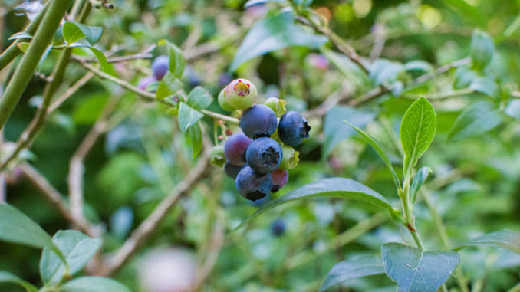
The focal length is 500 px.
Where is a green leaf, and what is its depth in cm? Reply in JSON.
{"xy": [327, 191], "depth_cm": 17.0}
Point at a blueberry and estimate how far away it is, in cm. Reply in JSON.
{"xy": [258, 121], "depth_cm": 17.3}
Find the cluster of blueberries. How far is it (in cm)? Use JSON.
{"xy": [258, 140], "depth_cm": 17.1}
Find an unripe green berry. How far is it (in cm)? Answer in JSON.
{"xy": [241, 93], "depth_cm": 17.7}
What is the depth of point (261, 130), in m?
0.174
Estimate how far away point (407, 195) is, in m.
0.186
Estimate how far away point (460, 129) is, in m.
0.245
